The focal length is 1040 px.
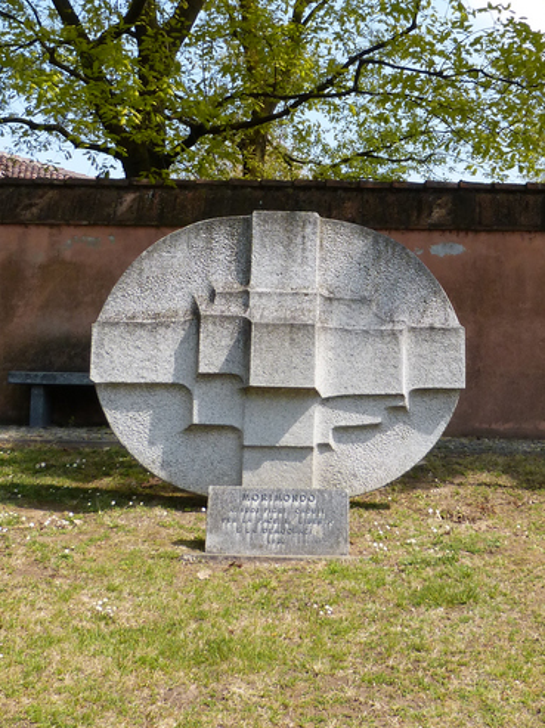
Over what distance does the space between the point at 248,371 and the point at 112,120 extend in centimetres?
444

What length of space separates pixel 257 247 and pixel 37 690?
308 centimetres

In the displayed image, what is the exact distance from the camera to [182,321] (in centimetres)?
659

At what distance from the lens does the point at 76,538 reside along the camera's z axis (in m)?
6.24

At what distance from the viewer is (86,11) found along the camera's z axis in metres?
11.5

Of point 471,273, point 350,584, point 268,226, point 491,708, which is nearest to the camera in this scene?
point 491,708

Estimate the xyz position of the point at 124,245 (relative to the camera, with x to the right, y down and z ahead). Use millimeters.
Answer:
(-1365, -1115, 9858)

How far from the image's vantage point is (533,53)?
1053 centimetres

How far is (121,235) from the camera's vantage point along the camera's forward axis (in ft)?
32.3

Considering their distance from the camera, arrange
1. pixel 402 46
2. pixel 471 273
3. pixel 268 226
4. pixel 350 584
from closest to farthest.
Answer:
pixel 350 584 < pixel 268 226 < pixel 471 273 < pixel 402 46

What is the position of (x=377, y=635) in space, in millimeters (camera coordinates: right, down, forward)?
(480, 1201, 4847)

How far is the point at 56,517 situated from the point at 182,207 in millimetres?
3939

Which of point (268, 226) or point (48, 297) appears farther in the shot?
point (48, 297)

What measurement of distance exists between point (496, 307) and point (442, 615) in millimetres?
4648

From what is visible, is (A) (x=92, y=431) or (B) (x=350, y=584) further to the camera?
(A) (x=92, y=431)

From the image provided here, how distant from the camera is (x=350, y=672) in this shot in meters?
4.50

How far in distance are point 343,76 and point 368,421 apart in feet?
20.0

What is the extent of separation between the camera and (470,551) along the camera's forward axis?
19.6 feet

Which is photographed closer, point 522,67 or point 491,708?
point 491,708

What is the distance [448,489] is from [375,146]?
6.26 metres

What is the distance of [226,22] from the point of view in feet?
39.2

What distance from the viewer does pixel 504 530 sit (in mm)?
6402

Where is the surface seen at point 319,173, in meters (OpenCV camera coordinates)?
(0.63, -2.57, 13.91)
